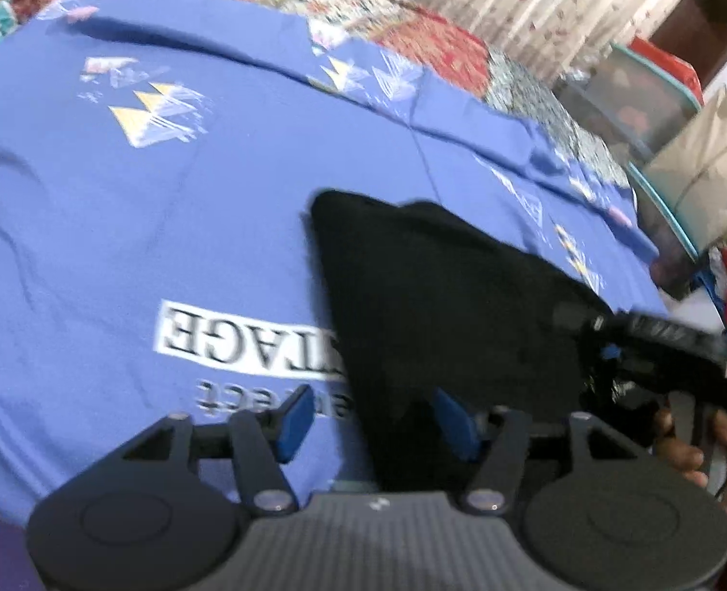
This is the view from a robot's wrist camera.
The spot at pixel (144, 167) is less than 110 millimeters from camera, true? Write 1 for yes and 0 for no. 0
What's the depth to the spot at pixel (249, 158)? 287 millimeters
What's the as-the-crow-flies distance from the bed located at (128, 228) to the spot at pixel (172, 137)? 113 millimeters
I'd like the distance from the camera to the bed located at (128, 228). 192 millimeters
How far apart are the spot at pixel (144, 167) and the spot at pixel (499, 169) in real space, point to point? 510 millimeters
